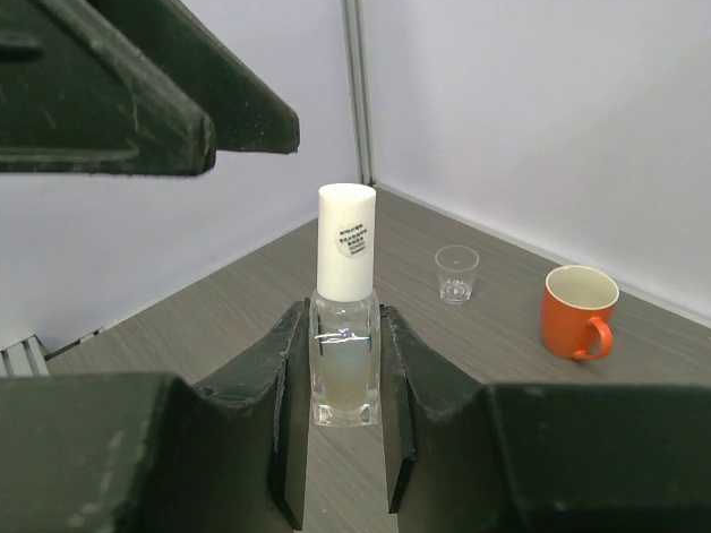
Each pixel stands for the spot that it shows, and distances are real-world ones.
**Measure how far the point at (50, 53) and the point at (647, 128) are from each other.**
The distance of the point at (50, 53) from the point at (647, 128) is about 67.5 centimetres.

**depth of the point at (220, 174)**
In this image, the depth of the point at (220, 174) is roughly 81.1 centimetres.

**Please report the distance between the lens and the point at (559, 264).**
Looking through the camera, the point at (559, 264) is about 73.8 centimetres away.

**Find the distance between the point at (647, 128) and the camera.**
The point at (647, 128) is at a depth of 57.5 centimetres.

